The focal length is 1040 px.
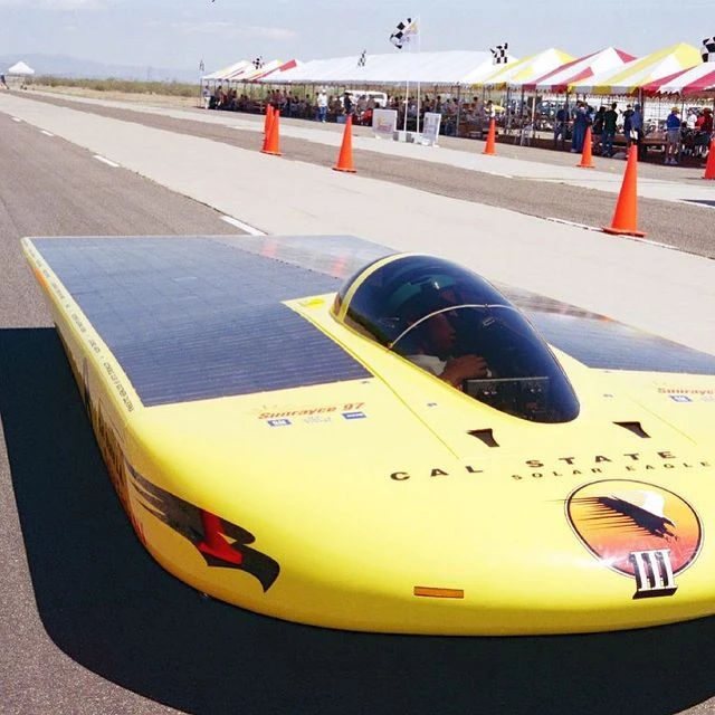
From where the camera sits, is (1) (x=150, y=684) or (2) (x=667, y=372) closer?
(1) (x=150, y=684)

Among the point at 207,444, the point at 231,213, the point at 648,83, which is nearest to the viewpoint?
the point at 207,444

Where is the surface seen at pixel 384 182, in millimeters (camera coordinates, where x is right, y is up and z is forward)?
(549, 3507, 20875)

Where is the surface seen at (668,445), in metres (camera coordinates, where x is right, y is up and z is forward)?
(1.09, -0.31, 3.63)

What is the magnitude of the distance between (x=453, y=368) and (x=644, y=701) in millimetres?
1361

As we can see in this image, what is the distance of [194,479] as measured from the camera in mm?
3219

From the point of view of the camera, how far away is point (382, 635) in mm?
3348

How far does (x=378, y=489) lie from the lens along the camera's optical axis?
10.3 feet

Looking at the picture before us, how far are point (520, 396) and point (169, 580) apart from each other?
1.46 m

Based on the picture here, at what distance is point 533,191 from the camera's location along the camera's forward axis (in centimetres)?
2048

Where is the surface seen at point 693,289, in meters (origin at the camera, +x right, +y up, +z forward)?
(3.30, 0.67, 10.24)

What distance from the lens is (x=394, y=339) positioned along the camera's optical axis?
13.9ft

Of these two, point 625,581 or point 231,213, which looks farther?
point 231,213

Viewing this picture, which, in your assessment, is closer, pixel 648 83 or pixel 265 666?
pixel 265 666

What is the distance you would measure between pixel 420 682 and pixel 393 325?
1.55 metres

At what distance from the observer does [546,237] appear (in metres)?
13.8

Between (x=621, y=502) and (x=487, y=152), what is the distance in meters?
30.3

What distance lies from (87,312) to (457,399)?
2.31 metres

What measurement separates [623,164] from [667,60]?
379cm

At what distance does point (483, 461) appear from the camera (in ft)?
11.0

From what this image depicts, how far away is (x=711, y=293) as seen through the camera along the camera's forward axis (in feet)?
33.1

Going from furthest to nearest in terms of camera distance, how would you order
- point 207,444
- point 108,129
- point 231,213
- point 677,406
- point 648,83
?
1. point 108,129
2. point 648,83
3. point 231,213
4. point 677,406
5. point 207,444

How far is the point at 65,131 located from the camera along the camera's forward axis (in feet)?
111
